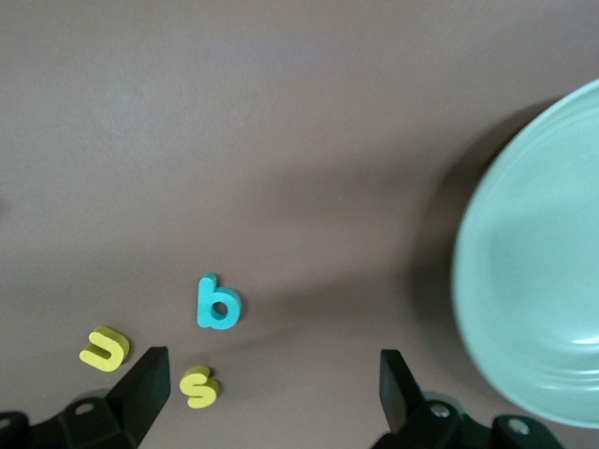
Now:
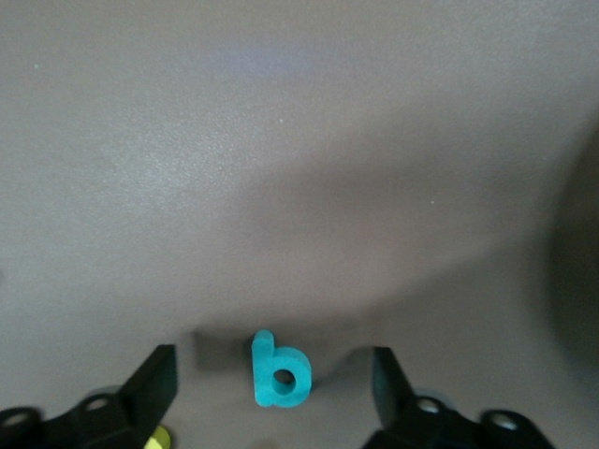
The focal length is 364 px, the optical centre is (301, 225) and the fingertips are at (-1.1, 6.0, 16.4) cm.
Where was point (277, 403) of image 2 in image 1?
[213, 325]
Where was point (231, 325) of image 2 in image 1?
[186, 266]
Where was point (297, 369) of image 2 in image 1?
[230, 303]
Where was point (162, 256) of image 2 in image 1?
[140, 209]
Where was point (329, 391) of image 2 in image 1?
[251, 321]
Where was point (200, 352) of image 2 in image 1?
[160, 281]
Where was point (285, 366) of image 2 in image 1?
[222, 300]
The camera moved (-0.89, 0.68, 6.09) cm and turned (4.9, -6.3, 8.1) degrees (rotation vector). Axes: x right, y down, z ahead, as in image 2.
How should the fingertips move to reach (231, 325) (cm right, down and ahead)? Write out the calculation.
Same point in image 1: (186, 266)
Lens distortion: small
Corrected for the turn = (186, 266) rotated by (-4.9, 6.3, -8.1) degrees = (236, 309)
Shift in y = 309 - 325 = -16 px
Pixels from centre = 309 - 225 = 84 px
Depth = (focal length · move down - pixels from centre · move ahead) / shift = (364 · 0.68 - 84 · 6.09) / (-16) = (247.52 - 511.56) / (-16) = -264.04 / (-16) = 16.5 cm
Right of the camera = (x - centre x) · depth / focal length = (231 - 301) · 16.5 / 364 = -3.2 cm
Down from the camera = (y - centre y) · depth / focal length = (325 - 225) · 16.5 / 364 = 4.5 cm
Offset = (right, down, depth) - fingertips = (-3.2, 4.5, 16.5) - (-1.1, 6.0, 16.4) = (-2.1, -1.5, 0.1) cm
Between the fingers? maybe
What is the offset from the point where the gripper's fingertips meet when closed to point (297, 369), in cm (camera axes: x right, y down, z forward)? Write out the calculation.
Same point in image 1: (230, 303)
Lens distortion: small, but the shift is too small to rely on once the turn is undone
Depth ≈ 15.1 cm
Right of the camera = (x - centre x) · depth / focal length = (297 - 301) · 15.1 / 364 = -0.2 cm
Down from the camera = (y - centre y) · depth / focal length = (369 - 225) · 15.1 / 364 = 6.0 cm
Offset = (right, down, depth) - fingertips = (-0.2, 6.0, 15.1) - (-1.1, 6.0, 16.4) = (0.9, 0.0, -1.3) cm
Between the fingers? yes
